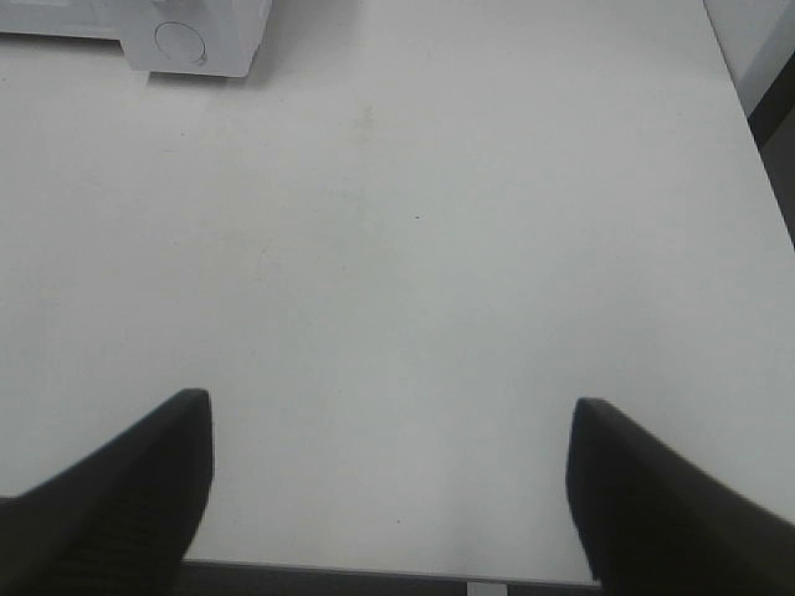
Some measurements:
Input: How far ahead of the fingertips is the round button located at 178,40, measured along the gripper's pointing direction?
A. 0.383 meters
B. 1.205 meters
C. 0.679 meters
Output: A. 0.383 meters
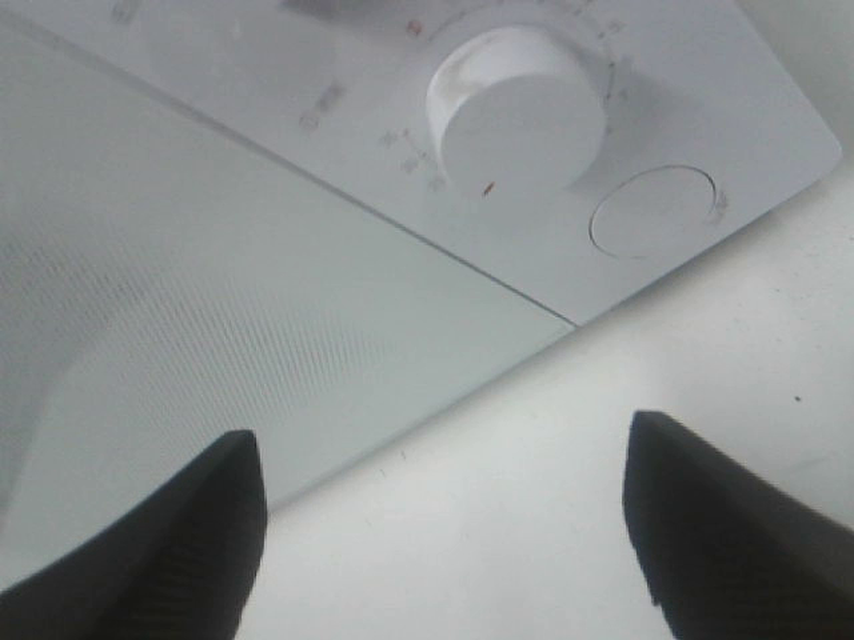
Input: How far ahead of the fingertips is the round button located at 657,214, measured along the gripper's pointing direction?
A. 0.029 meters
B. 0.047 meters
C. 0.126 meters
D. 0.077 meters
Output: D. 0.077 meters
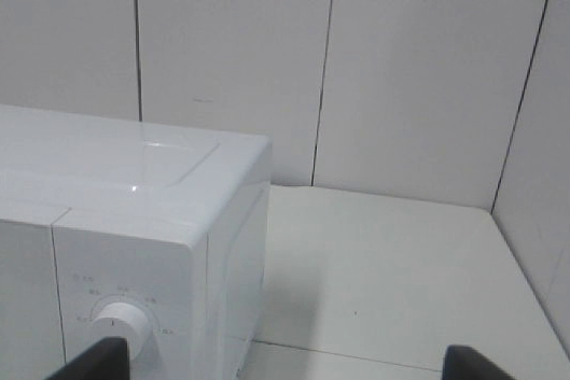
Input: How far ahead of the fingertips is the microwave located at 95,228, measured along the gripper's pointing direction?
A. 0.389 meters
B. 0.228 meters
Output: B. 0.228 meters
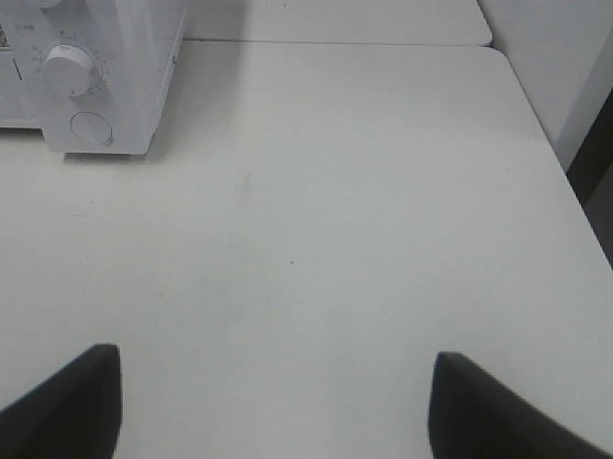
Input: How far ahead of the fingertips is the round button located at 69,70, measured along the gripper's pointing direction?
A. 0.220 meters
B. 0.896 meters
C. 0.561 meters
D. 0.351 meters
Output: D. 0.351 meters
